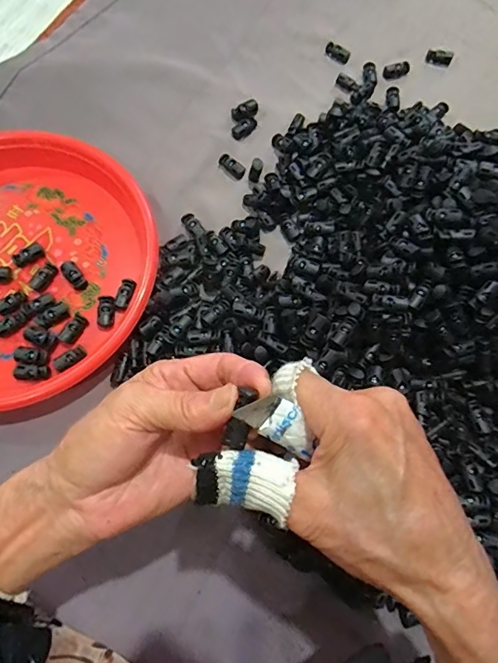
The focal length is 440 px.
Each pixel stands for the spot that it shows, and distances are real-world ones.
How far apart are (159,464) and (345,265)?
23.2cm

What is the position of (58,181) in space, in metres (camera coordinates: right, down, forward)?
(-0.183, -0.145, 0.426)

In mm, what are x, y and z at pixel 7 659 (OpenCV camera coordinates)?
(-112, 151, 204)

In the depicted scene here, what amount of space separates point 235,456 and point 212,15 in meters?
0.520

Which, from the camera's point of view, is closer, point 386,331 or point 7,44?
point 386,331

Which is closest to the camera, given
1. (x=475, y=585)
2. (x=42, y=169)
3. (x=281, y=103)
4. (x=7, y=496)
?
(x=475, y=585)

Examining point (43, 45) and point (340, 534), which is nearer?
point (340, 534)

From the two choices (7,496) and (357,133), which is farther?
(357,133)

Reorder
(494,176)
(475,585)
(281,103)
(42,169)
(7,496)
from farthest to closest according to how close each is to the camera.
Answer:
(281,103) → (42,169) → (494,176) → (7,496) → (475,585)

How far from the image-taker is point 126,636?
12.57 inches

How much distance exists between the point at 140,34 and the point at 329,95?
22.1cm

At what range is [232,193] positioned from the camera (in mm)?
442

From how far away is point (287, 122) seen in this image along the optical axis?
1.506ft

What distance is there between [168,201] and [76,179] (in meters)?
0.090

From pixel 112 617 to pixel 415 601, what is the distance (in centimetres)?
24.7

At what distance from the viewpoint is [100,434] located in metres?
0.202

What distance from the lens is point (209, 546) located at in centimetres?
34.0

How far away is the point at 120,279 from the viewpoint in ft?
1.309

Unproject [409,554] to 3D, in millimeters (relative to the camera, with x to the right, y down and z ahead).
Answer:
(61, 84, 167)

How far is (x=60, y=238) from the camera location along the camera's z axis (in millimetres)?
416

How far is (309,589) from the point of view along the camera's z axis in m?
0.330

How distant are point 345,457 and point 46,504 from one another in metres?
0.147

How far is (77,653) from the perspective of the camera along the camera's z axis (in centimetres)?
30.5
